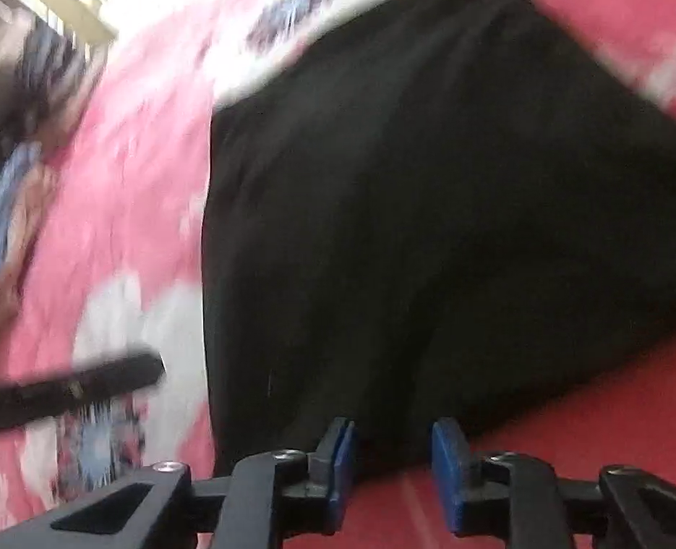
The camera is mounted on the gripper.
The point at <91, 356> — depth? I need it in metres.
0.333
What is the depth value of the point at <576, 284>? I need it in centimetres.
14.8
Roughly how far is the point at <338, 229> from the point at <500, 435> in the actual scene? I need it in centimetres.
10.5
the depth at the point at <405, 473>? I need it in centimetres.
16.5
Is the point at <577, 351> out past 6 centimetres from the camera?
yes
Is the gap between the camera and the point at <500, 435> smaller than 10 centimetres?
no
